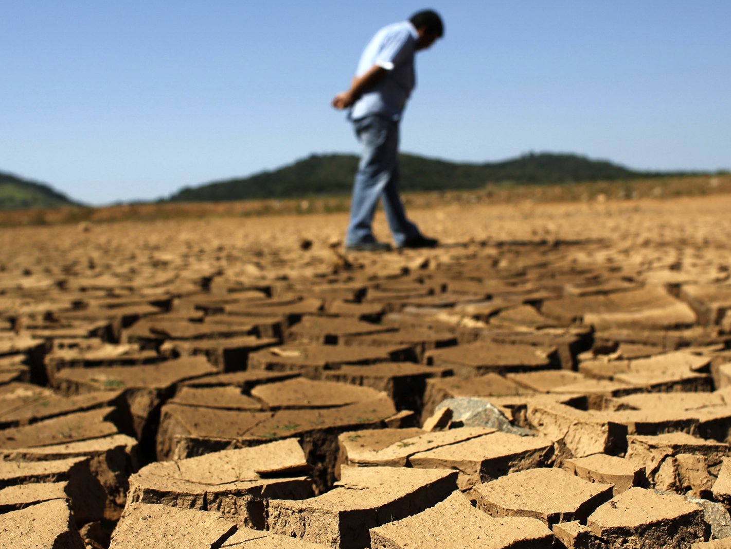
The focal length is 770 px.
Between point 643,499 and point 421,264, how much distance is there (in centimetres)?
341

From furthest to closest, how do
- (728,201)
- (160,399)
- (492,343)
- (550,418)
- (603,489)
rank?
1. (728,201)
2. (492,343)
3. (160,399)
4. (550,418)
5. (603,489)

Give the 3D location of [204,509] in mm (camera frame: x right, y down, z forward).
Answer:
(-279, 406, 1357)

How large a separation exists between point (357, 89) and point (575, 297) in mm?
2487

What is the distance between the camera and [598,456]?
148 cm

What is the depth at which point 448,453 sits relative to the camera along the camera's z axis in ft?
4.87

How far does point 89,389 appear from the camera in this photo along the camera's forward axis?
2.13 metres

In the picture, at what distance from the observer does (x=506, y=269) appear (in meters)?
4.35

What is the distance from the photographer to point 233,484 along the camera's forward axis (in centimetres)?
140

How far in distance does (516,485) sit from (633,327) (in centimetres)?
157

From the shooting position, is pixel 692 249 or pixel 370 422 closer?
pixel 370 422

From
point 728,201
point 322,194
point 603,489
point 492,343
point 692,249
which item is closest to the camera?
point 603,489

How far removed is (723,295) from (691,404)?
1.56m

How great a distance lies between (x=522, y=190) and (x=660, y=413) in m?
15.6

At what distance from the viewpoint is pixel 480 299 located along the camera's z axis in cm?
335

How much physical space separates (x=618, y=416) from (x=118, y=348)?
1.58 m

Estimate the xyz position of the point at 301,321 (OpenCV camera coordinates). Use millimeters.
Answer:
(-242, 176, 2937)

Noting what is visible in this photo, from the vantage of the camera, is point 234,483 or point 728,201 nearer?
point 234,483

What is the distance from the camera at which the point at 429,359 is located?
2337mm

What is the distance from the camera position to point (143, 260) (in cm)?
575

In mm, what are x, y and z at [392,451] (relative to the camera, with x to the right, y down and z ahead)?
(54, 349, 1534)

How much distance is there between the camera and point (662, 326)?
271 cm
